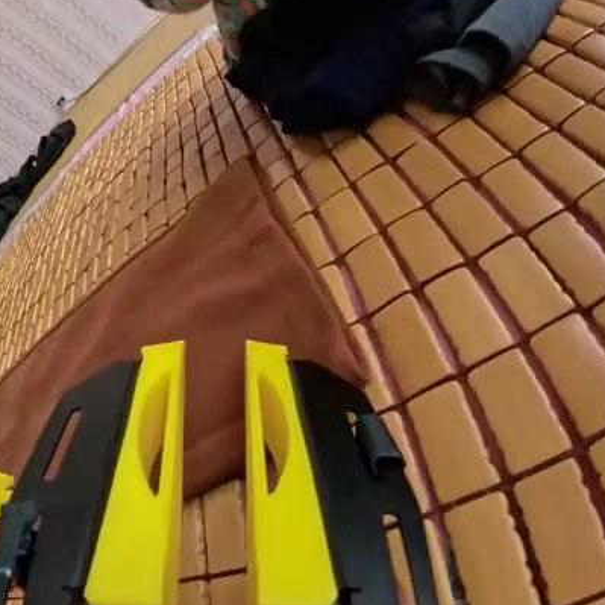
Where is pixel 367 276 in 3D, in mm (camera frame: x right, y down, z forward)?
(27, -11, 175)

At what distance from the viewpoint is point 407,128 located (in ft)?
0.685

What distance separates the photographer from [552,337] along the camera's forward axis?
122 millimetres

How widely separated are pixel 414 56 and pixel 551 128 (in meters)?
0.076

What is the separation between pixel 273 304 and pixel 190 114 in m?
0.331

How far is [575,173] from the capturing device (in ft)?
0.472

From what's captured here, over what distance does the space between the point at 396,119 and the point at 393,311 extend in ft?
0.384

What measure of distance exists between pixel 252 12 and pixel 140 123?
1.191 ft

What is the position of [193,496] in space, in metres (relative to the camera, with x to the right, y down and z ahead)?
(-0.044, 0.081, 0.160)

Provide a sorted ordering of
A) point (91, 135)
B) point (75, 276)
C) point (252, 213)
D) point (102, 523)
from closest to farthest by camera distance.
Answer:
point (102, 523) → point (252, 213) → point (75, 276) → point (91, 135)

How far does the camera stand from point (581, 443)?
10.2cm

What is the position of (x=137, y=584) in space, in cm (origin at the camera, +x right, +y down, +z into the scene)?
(-2.4, 4.4, 5.3)

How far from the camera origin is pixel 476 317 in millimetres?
140

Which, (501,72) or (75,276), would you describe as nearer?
(501,72)

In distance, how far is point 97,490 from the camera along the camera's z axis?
6.6cm

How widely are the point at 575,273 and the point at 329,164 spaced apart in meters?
0.140

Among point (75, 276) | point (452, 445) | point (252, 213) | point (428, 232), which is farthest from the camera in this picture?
point (75, 276)

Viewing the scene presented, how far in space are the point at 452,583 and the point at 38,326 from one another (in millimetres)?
437

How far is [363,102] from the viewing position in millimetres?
209

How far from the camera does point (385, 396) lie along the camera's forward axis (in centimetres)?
14.3

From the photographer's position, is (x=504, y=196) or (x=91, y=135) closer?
(x=504, y=196)

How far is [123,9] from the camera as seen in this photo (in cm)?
124.3
